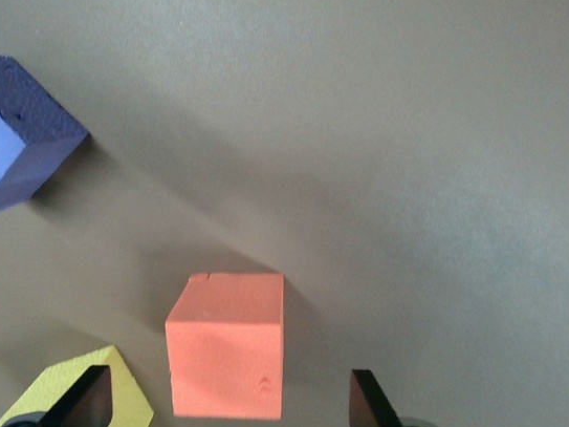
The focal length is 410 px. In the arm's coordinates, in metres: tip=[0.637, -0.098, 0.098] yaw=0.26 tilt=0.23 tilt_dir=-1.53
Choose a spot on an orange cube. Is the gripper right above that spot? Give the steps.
Orange cube: at (225, 344)
Where the gripper would land: (240, 332)
Gap right in the image ≈ -0.008 m
Gap up in the image ≈ -0.007 m
Image right, in the arm's axes = (cos(yaw), sin(yaw)) = (cos(0.26), sin(0.26)) = (0.966, 0.257)
Image up, in the arm's axes = (-sin(yaw), cos(yaw)) = (-0.257, 0.966)
Move = gap right × image right + gap up × image up = -0.008 × (0.966, 0.257) + (-0.007) × (-0.257, 0.966) = (-0.006, -0.009) m
Target = tip + move = (0.637, -0.098) + (-0.006, -0.009) = (0.631, -0.107) m
Length of the move = √((-0.006)² + (-0.009)²) = 0.011 m
Lined up (within 0.02 m)? 0.011 < 0.02, so yes
